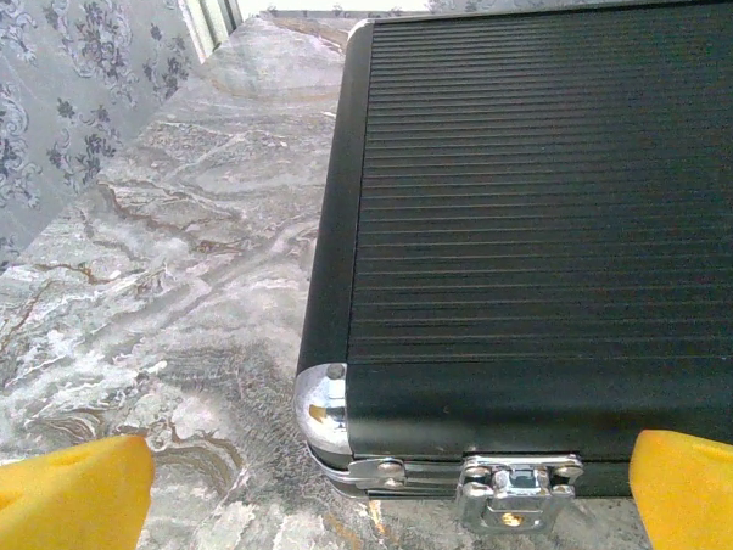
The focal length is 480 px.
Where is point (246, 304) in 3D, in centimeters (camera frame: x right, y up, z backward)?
(-5.2, -1.3, -20.8)

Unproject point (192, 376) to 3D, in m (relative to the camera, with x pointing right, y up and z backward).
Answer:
(-0.068, -0.040, -0.187)

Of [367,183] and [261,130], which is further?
[261,130]

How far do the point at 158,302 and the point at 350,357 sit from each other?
136 mm

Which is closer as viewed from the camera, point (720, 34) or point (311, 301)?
point (311, 301)

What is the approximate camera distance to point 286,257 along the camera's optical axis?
0.735 feet

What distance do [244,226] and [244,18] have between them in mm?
295

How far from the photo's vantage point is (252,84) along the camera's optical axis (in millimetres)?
338

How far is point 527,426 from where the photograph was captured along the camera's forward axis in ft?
0.332

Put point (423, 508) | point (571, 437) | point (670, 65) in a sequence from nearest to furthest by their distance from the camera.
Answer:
point (571, 437)
point (423, 508)
point (670, 65)

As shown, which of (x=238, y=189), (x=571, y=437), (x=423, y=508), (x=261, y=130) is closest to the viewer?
(x=571, y=437)

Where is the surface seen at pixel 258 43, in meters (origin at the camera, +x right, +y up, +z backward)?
(-0.086, 0.185, -0.384)

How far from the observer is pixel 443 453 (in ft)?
0.351

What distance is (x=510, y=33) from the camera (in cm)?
20.5

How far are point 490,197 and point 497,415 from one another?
66mm

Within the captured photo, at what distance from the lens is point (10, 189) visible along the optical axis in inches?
11.11

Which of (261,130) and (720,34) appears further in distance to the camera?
(261,130)

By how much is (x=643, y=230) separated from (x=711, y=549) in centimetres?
8.1

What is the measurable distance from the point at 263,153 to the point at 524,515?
23.3 centimetres

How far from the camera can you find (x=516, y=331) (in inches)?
4.35

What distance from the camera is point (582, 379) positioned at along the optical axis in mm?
102

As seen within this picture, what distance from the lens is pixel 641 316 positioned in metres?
0.109

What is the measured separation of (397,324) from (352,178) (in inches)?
2.29
